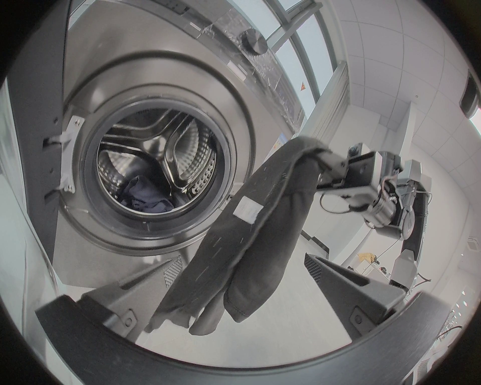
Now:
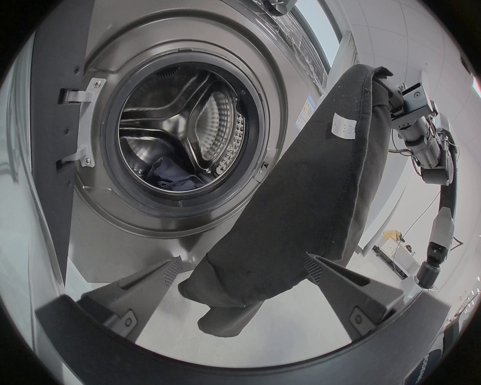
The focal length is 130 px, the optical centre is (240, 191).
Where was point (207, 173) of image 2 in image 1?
[181, 193]
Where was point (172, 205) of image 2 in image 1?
[141, 229]
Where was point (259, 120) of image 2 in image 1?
[224, 160]
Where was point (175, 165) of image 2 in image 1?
[150, 185]
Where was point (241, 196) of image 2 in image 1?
[206, 224]
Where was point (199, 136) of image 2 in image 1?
[177, 157]
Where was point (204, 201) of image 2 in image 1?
[170, 226]
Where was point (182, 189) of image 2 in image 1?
[153, 211]
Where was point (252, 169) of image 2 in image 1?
[217, 201]
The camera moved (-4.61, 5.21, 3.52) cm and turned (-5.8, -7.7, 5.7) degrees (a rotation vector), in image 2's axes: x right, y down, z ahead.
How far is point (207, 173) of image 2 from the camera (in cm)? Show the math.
Same point in image 1: (181, 193)
Lens distortion: small
Without the rotation = (181, 193) rotated by (5.8, 7.7, -5.7) degrees = (201, 185)
Shift in y = 185 − 173 = 12 px
Pixels from centre = 185 − 191 = -6 px
Depth = (focal length × move down − pixels from centre × move ahead) / shift = (130 × 5.21 − (-6) × 3.52) / 12 = (677.3 − (-21.12)) / 12 = 698.42 / 12 = 58.2 cm
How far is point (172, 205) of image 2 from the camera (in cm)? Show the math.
Same point in image 1: (141, 229)
Lens distortion: too large to triangulate
Estimated depth ≈ 26.7 cm
